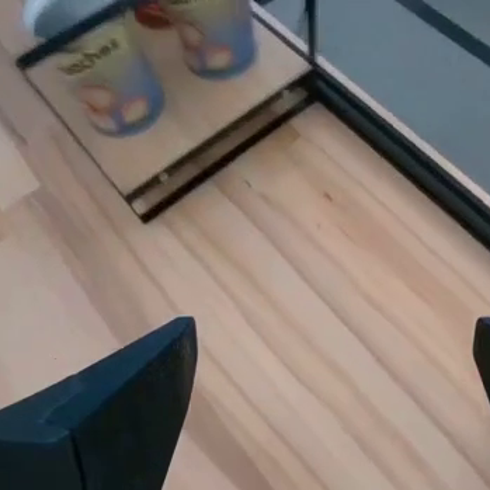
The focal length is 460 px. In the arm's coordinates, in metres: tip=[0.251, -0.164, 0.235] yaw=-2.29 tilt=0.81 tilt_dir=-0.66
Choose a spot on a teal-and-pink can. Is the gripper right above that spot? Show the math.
Teal-and-pink can: at (214, 21)
Spot straight below the gripper: (331, 429)
Offset right in the image ≈ -0.083 m
Offset up in the image ≈ 0.282 m
Image right, in the arm's axes = (cos(yaw), sin(yaw)) = (cos(-2.29), sin(-2.29)) = (-0.659, -0.752)
Image up, in the arm's axes = (-sin(yaw), cos(yaw)) = (0.752, -0.659)
Move = offset right × image right + offset up × image up = -0.083 × (-0.659, -0.752) + 0.282 × (0.752, -0.659) = (0.267, -0.123) m
Goal = tip + move = (0.251, -0.164) + (0.267, -0.123) = (0.518, -0.287) m
Length of the move = √(0.267² + (-0.123)²) = 0.294 m
Lined up (within 0.02 m)? 0.294 ≥ 0.02, so no
